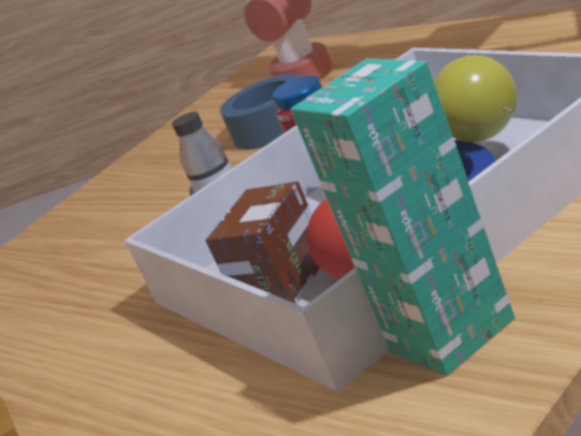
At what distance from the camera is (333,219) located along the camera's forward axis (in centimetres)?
89.2

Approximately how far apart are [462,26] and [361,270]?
0.72 meters

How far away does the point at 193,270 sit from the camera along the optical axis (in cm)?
90.8

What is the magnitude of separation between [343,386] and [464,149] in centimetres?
30.0

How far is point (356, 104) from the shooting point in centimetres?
69.3

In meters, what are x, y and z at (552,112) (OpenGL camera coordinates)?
(0.258, 0.104, -1.060)

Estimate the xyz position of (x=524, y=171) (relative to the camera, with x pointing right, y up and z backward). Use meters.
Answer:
(0.192, 0.038, -0.882)

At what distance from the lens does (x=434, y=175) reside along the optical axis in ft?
2.41

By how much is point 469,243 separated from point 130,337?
15.06 inches

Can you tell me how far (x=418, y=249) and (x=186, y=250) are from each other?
14.59 inches

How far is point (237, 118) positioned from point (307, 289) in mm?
400

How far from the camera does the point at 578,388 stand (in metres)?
0.73

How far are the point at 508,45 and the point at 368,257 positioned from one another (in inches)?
24.21

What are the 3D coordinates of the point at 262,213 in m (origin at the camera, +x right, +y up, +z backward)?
(-0.025, 0.004, -0.929)

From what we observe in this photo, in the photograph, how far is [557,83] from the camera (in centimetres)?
103.1

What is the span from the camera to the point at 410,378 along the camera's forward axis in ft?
2.58

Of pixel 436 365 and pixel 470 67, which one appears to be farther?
pixel 470 67

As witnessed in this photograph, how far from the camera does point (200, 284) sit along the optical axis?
91.5 cm

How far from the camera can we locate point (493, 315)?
2.589 feet
